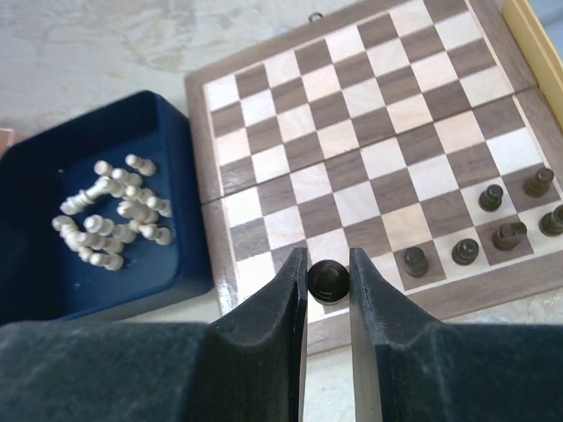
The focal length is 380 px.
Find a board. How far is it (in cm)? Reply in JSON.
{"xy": [366, 119], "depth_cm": 31.5}
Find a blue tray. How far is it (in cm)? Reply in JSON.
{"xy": [47, 286], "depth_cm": 37.2}
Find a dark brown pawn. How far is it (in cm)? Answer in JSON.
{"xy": [537, 185], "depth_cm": 25.3}
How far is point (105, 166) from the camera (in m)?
0.361
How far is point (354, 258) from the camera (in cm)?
13.0
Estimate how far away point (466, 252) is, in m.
0.233
